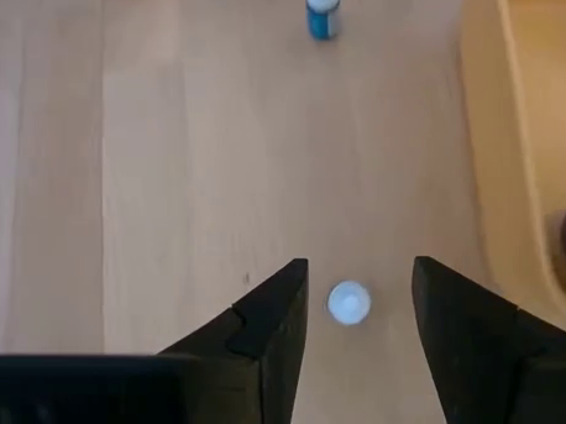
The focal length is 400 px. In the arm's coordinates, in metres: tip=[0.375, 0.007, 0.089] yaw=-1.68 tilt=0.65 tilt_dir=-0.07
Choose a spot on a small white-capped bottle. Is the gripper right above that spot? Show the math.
Small white-capped bottle: pixel (349, 303)
Going straight down, the gripper lands at: (358, 293)
Error right in the picture ≈ -0.004 m
Error up in the picture ≈ -0.003 m
Picture right, in the arm's axes = (cos(yaw), sin(yaw)) = (cos(-1.68), sin(-1.68)) = (-0.109, -0.994)
Picture up, in the arm's axes = (-sin(yaw), cos(yaw)) = (0.994, -0.109)
Move = error right · picture right + error up · picture up = -0.004 · (-0.109, -0.994) + (-0.003) · (0.994, -0.109) = (-0.003, 0.004) m
Goal = tip + move = (0.375, 0.007) + (-0.003, 0.004) = (0.372, 0.011) m
Length of the move = √((-0.003)² + 0.004²) = 0.005 m
Lined up (within 0.02 m)? 0.005 < 0.02, so yes
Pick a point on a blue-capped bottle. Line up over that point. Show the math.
Blue-capped bottle: pixel (323, 8)
Going straight down, the gripper lands at: (358, 293)
Error right in the picture ≈ -0.016 m
Error up in the picture ≈ 0.151 m
Picture right, in the arm's axes = (cos(yaw), sin(yaw)) = (cos(-1.68), sin(-1.68)) = (-0.109, -0.994)
Picture up, in the arm's axes = (-sin(yaw), cos(yaw)) = (0.994, -0.109)
Move = error right · picture right + error up · picture up = -0.016 · (-0.109, -0.994) + 0.151 · (0.994, -0.109) = (0.152, -0.001) m
Goal = tip + move = (0.375, 0.007) + (0.152, -0.001) = (0.527, 0.006) m
Length of the move = √(0.152² + (-0.001)²) = 0.152 m
Lined up before moving (within 0.02 m)? 0.152 ≥ 0.02, so no
